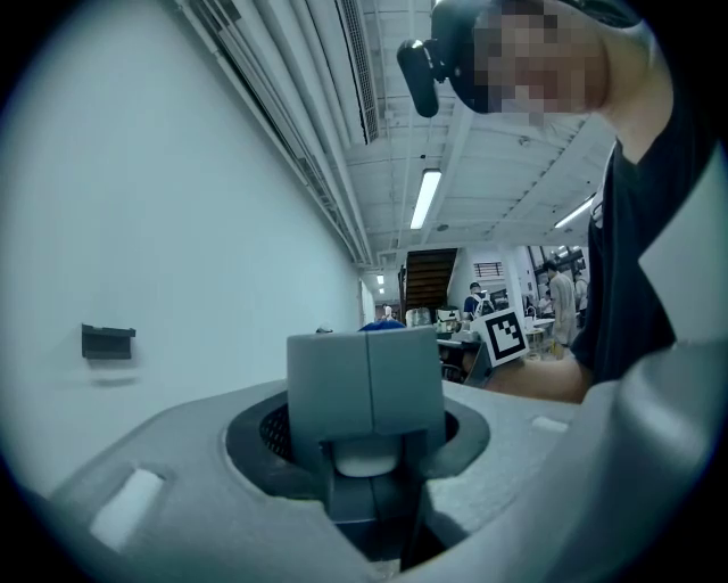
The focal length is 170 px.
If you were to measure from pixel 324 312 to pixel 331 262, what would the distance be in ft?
2.65

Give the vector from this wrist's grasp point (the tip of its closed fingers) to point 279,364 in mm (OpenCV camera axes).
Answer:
(-583, 498, 1002)

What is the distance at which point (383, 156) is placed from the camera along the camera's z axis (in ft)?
5.45

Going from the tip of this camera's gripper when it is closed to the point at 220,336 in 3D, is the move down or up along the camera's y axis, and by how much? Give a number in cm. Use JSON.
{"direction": "down", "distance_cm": 17.9}

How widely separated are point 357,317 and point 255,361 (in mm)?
3253

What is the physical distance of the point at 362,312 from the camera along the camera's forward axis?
423.6 cm

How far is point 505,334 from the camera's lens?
176 mm

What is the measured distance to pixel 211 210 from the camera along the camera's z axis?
0.65 m

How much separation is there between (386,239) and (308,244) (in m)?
2.19

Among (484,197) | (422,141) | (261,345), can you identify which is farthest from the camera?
(484,197)

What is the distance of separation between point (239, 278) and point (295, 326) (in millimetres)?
683

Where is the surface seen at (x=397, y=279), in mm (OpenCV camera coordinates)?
(993, -232, 4386)

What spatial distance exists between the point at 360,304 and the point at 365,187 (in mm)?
2754

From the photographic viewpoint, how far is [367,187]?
2.14 meters

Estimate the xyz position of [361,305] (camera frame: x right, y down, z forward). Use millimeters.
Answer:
(46, 430, 4240)

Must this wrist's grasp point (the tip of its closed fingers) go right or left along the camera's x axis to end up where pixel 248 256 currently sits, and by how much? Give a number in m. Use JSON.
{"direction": "left", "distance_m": 0.680}

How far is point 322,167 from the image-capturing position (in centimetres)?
139.5

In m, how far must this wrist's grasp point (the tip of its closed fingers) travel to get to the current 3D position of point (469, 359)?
0.16

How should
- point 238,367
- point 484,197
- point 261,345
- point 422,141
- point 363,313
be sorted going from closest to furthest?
1. point 238,367
2. point 261,345
3. point 422,141
4. point 484,197
5. point 363,313

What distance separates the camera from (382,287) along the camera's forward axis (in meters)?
4.53

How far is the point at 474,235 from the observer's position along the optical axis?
3.37 metres

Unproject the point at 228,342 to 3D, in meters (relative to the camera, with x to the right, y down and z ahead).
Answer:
(-0.661, 0.272, 0.723)

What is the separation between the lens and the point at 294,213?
1.51 metres

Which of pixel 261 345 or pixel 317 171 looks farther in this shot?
pixel 317 171

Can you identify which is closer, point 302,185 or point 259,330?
point 259,330

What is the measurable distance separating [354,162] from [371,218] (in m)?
1.19
